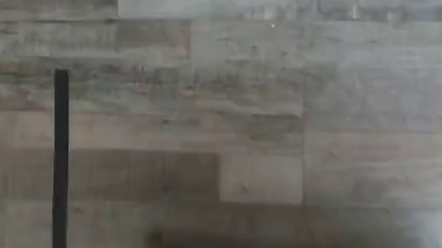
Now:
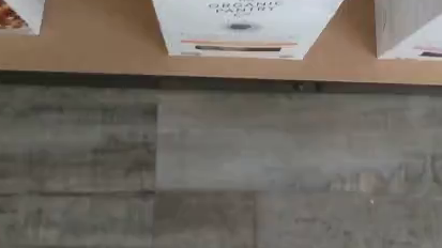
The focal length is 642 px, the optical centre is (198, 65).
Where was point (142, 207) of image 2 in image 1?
[108, 31]
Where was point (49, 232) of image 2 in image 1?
[42, 48]
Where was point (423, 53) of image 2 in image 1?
out of view
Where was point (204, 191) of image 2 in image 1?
[152, 20]
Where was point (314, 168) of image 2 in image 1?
[232, 2]
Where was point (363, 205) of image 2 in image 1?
[266, 28]
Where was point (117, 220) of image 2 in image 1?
[89, 40]
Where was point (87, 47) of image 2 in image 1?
out of view
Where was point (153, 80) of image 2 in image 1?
out of view
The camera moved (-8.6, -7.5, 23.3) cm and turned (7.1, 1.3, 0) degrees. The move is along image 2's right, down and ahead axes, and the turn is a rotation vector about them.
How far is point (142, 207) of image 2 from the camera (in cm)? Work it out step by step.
Same point in image 1: (108, 31)
Lens distortion: small
Without the rotation = (108, 31) rotated by (-7.1, -1.3, 0) degrees = (93, 111)
Shift in y = 111 - 207 = -96 px
Pixels from centre = 111 - 65 = 46 px
Depth = (focal length · move down - pixels from centre · move ahead) / shift = (642 · (-7.5) - 46 · 23.3) / (-96) = (-4815 - 1071.8) / (-96) = -5886.8 / (-96) = 61.3 cm
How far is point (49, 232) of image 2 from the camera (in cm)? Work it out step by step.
Same point in image 1: (42, 48)
Lens distortion: small
Without the rotation = (42, 48) rotated by (-7.1, -1.3, 0) degrees = (26, 128)
Shift in y = 128 - 232 = -104 px
Pixels from centre = 128 - 65 = 63 px
Depth = (focal length · move down - pixels from centre · move ahead) / shift = (642 · (-7.5) - 63 · 23.3) / (-104) = (-4815 - 1467.9) / (-104) = -6282.9 / (-104) = 60.4 cm
